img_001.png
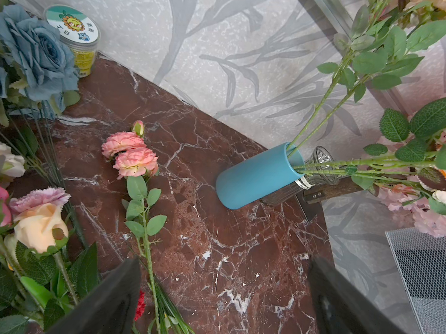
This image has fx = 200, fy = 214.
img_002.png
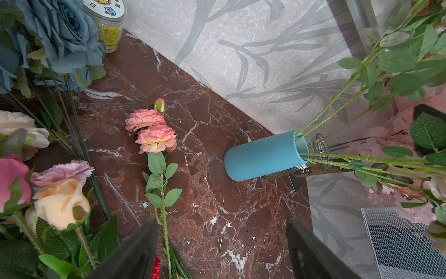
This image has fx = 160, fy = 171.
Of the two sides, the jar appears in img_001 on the left.
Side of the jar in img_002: left.
